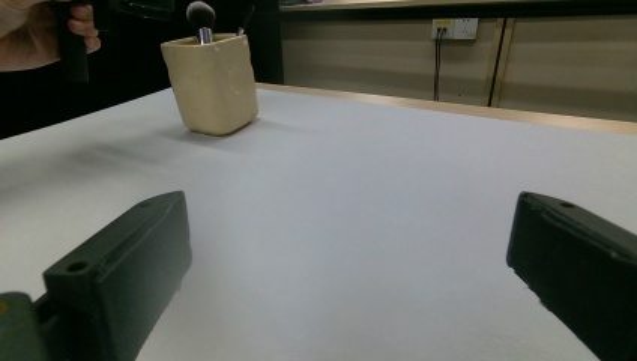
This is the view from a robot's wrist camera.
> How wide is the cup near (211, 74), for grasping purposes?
Looks like 3.8 in.
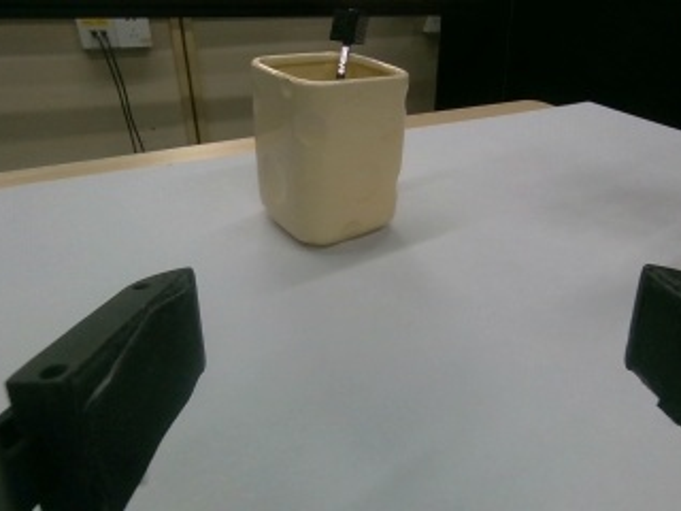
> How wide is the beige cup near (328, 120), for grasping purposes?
Looks like 3.8 in.
